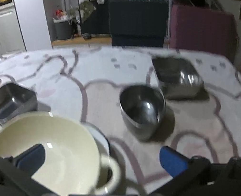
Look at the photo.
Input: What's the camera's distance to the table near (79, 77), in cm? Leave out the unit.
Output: 46.0
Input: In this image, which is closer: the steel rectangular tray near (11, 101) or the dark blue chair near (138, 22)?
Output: steel rectangular tray
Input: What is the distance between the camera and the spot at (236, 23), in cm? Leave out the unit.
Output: 165.5
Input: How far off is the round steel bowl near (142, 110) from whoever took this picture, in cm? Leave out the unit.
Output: 34.9
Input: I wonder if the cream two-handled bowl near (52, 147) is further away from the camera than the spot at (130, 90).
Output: no
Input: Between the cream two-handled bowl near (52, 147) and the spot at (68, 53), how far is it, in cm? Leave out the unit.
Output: 40.8
